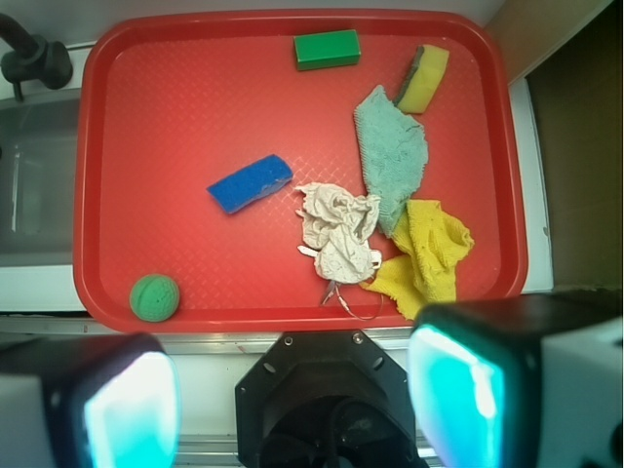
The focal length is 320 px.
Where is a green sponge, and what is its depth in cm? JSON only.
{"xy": [425, 79], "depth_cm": 26.9}
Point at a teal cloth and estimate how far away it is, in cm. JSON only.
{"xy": [391, 157], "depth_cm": 28.8}
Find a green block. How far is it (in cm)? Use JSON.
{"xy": [327, 48], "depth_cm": 29.5}
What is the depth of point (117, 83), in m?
0.300
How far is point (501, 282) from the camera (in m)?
0.289
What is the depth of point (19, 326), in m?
0.281
